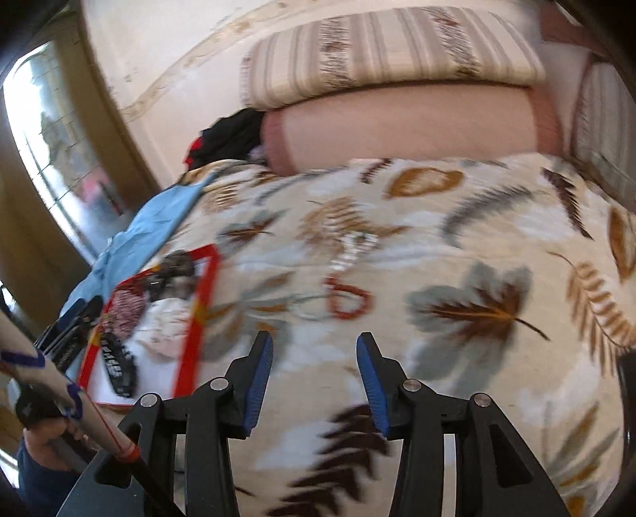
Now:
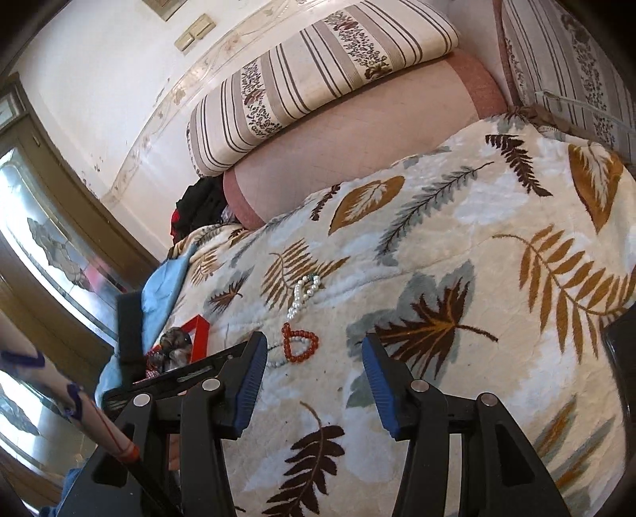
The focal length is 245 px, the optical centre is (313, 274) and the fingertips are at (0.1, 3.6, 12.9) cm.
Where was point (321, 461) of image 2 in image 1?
[370, 439]
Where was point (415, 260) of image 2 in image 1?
[479, 249]
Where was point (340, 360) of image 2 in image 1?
[399, 326]
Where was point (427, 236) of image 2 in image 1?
[489, 232]
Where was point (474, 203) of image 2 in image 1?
[532, 220]
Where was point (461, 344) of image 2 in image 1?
[520, 336]
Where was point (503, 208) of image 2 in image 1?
[557, 233]
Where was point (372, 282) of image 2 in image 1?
[436, 257]
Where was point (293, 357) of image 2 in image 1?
[338, 313]
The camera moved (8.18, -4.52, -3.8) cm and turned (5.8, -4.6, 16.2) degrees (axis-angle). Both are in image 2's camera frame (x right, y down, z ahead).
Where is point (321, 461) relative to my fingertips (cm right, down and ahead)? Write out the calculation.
Same point in image 1: (370, 439)
Lens distortion: too large to triangulate
Depth by eye ≈ 16.9 cm
Right of the camera ≈ 0.7 cm
Down from the camera ≈ 16.4 cm
Offset = (right, down, depth) − fingertips = (0.7, 16.4, 16.9) − (0.1, 3.6, 12.9) = (0.6, 12.8, 4.0) cm
Between the fingers? no
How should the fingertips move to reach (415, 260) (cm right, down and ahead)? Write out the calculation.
Same point in image 1: (479, 249)
Lens distortion: too large to triangulate
Depth by eye ≈ 26.4 cm
Right of the camera ≈ 11.7 cm
Down from the camera ≈ -1.6 cm
Offset = (right, down, depth) − fingertips = (11.7, -1.6, 26.4) − (0.1, 3.6, 12.9) = (11.6, -5.2, 13.5) cm
Between the fingers? no
